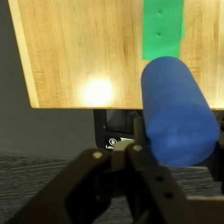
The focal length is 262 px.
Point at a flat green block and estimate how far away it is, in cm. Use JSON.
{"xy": [163, 19], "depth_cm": 24.7}
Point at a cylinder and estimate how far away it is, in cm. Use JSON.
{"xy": [177, 113], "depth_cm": 13.8}
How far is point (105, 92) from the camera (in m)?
0.497
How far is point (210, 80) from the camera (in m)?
0.445
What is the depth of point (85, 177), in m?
0.102
